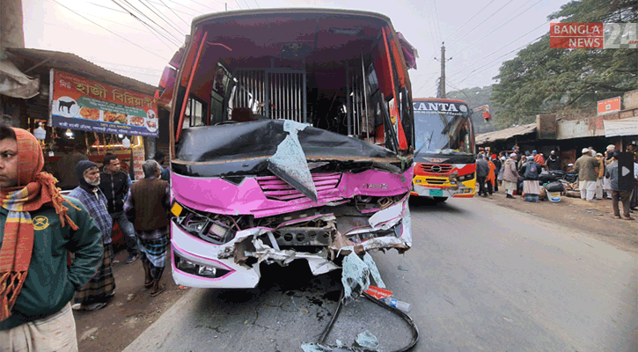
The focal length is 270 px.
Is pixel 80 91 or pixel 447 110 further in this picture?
pixel 447 110

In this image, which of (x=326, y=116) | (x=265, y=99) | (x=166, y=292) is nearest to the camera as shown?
(x=166, y=292)

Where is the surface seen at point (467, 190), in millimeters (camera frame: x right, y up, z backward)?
(3696, -361, -6809)

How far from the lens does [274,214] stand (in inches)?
85.8

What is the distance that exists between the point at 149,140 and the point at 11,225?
26.7ft

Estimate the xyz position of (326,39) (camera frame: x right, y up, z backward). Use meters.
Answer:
(0.10, 1.77, -3.54)

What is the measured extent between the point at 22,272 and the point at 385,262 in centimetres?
332

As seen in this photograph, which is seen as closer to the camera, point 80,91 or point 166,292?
point 166,292

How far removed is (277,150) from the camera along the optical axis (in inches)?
90.0

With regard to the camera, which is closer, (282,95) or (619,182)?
(282,95)

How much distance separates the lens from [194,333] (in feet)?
7.41

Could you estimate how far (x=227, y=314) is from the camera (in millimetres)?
2484

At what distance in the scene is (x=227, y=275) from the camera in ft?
7.11

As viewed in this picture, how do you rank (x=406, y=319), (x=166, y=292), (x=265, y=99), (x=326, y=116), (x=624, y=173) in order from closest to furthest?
(x=406, y=319)
(x=166, y=292)
(x=265, y=99)
(x=326, y=116)
(x=624, y=173)

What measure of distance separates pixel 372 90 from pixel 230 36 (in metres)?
1.96

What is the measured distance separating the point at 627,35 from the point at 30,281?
2410 cm

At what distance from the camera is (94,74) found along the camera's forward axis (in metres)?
6.05

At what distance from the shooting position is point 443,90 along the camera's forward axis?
19.9m

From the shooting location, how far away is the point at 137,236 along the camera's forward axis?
3229 mm

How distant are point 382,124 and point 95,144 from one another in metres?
8.03

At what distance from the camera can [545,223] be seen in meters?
6.22

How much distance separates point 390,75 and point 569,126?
16716mm

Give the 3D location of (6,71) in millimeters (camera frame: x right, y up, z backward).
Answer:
(-5323, 1777, -4668)
